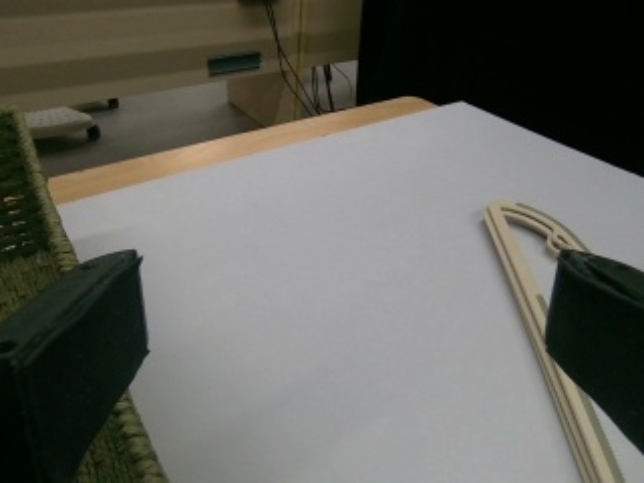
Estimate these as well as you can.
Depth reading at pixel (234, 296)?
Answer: 33 cm
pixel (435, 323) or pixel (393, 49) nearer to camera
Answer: pixel (435, 323)
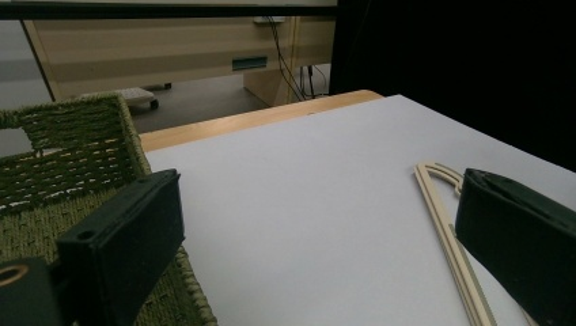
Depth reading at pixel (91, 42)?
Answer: 118 cm
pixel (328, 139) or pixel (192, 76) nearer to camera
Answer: pixel (328, 139)
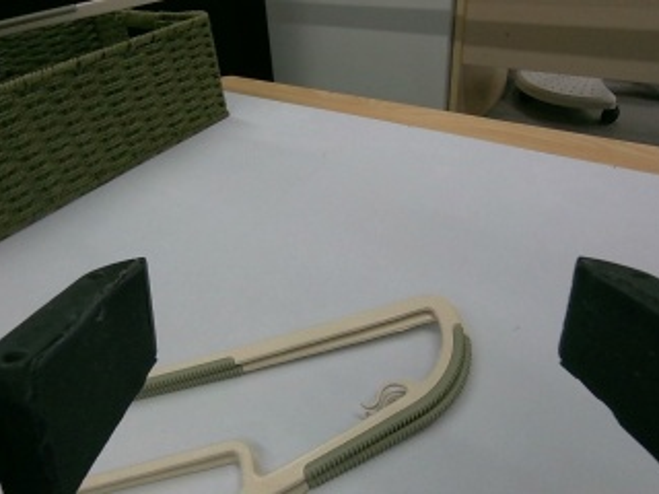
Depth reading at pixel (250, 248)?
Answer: 35 cm
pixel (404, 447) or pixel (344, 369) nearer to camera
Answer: pixel (404, 447)
